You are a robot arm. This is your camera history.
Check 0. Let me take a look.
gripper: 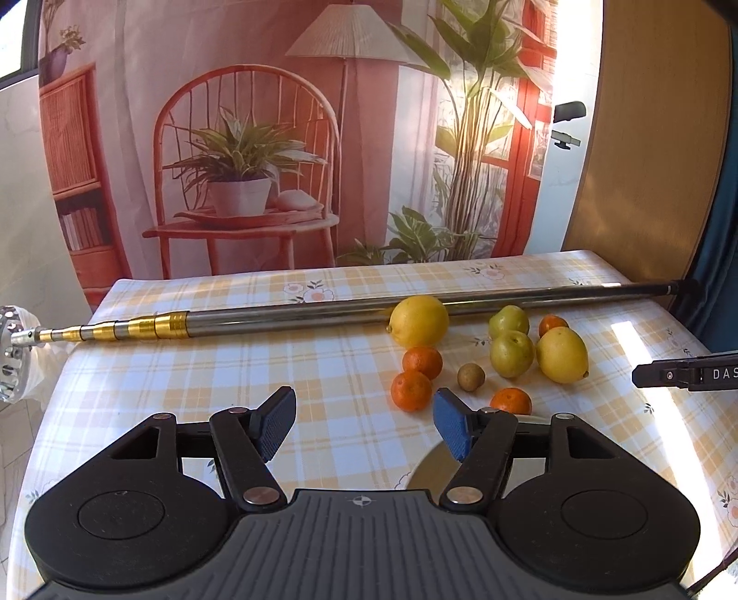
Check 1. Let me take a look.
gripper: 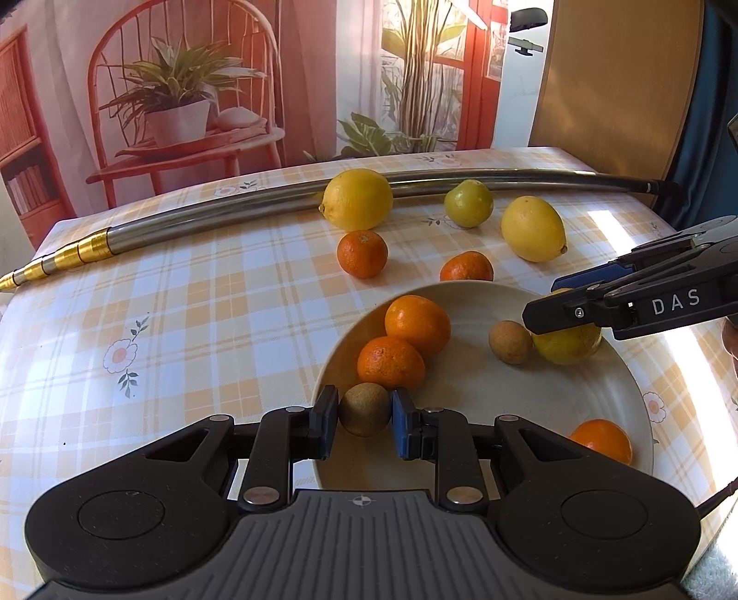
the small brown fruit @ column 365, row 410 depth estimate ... 0.137 m
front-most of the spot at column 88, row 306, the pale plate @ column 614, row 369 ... The pale plate @ column 614, row 369
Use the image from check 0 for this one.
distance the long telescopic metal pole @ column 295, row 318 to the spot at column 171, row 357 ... 0.145 m
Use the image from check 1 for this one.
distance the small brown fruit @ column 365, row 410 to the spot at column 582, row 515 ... 0.099 m
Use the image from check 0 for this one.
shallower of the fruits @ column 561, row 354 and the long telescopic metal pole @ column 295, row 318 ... The fruits
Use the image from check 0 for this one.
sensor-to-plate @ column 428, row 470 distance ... 0.229 m
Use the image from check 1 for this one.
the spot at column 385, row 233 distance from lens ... 0.308 m
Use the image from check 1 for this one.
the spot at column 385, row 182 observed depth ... 0.291 m
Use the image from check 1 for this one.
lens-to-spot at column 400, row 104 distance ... 0.649 m
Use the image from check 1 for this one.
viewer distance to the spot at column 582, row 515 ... 0.047 m
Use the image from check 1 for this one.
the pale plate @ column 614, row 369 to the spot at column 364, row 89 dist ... 0.680 m
